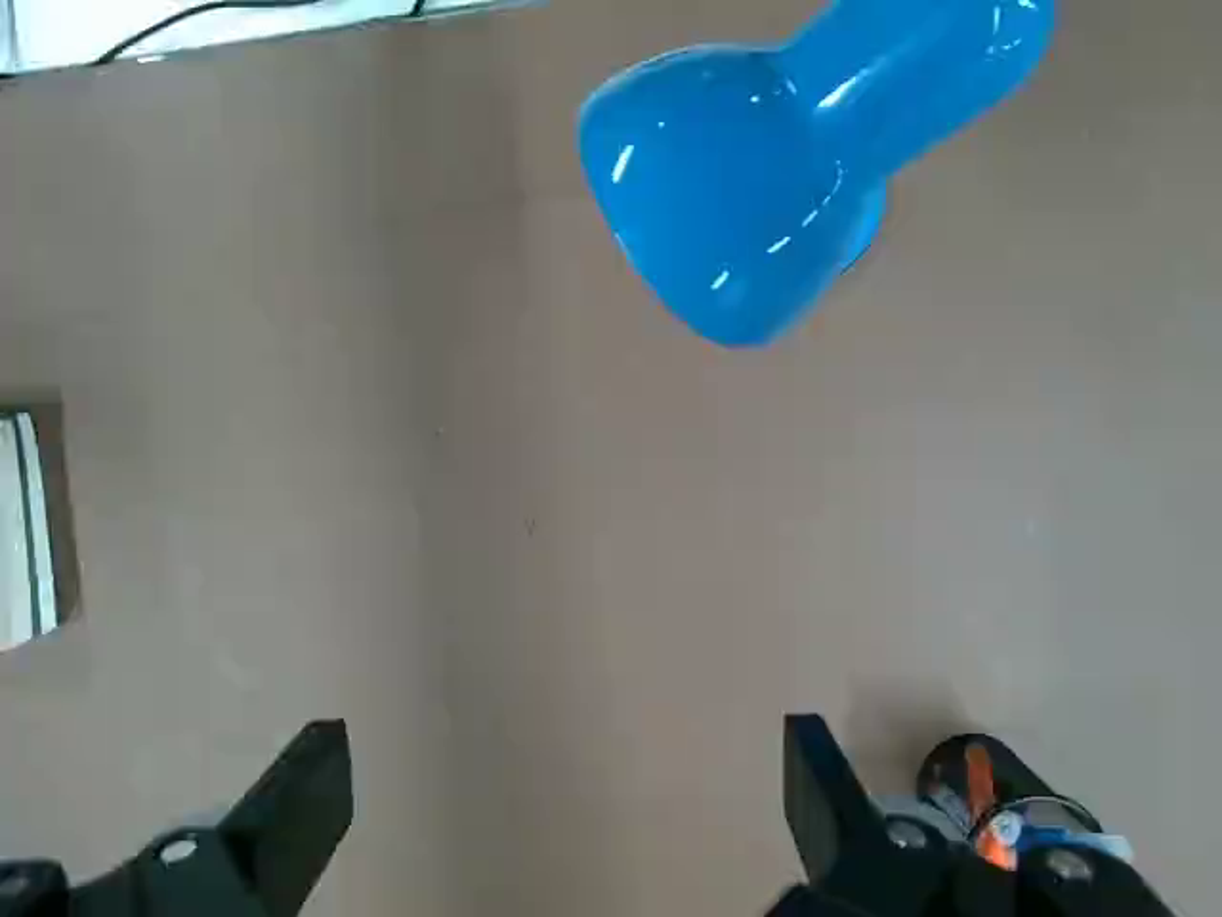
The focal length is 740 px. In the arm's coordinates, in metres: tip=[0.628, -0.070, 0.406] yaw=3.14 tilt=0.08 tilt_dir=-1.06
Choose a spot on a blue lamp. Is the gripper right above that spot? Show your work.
Blue lamp: at (739, 163)
Spot straight below the gripper: (626, 511)
Gap right in the image ≈ 0.045 m
Gap up in the image ≈ 0.140 m
Image right, in the arm's axes = (cos(yaw), sin(yaw)) = (cos(3.14), sin(3.14)) = (-1.000, 0.002)
Image up, in the arm's axes = (-sin(yaw), cos(yaw)) = (-0.002, -1.000)
Move = gap right * image right + gap up * image up = 0.045 * (-1.000, 0.002) + 0.140 * (-0.002, -1.000) = (-0.045, -0.140) m
Target = tip + move = (0.628, -0.070) + (-0.045, -0.140) = (0.583, -0.210) m
Length of the move = sqrt((-0.045)^2 + (-0.140)^2) = 0.147 m
Lined up (within 0.02 m)? 0.147 >= 0.02, so no
